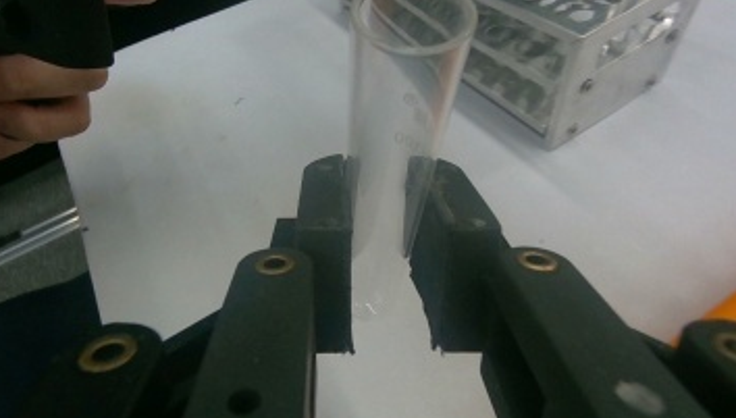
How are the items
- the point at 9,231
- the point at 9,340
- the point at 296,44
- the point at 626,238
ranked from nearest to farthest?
the point at 626,238, the point at 9,340, the point at 296,44, the point at 9,231

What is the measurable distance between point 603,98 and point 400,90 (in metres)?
0.246

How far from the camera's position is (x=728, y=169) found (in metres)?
0.249

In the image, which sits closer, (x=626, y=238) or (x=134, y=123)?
(x=626, y=238)

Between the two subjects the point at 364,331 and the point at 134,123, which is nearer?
the point at 364,331

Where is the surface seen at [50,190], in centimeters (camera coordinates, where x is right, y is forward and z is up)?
(-89.3, 122.3, 5.3)

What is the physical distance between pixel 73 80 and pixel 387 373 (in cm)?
18.0

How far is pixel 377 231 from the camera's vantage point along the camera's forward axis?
3.48 inches

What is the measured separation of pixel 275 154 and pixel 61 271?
3.394 feet

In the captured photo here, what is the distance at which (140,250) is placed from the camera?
0.843 feet

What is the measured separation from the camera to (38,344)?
0.911 feet

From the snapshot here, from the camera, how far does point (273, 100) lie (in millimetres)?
332

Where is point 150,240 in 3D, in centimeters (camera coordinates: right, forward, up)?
(-12.9, 26.1, -1.8)

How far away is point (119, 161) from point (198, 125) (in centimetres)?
6.0

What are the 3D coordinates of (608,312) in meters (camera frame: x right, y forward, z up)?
(0.033, 0.064, -0.014)

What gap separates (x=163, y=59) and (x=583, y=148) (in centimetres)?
34.0

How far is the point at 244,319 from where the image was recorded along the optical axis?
0.061m

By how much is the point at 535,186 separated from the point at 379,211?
19.5 centimetres

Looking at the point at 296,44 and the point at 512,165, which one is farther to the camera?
the point at 296,44

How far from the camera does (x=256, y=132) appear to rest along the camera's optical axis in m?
0.311

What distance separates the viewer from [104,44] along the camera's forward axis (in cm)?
11.1

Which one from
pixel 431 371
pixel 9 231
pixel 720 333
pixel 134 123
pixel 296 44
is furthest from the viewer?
pixel 9 231

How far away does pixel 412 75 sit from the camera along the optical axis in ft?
0.202
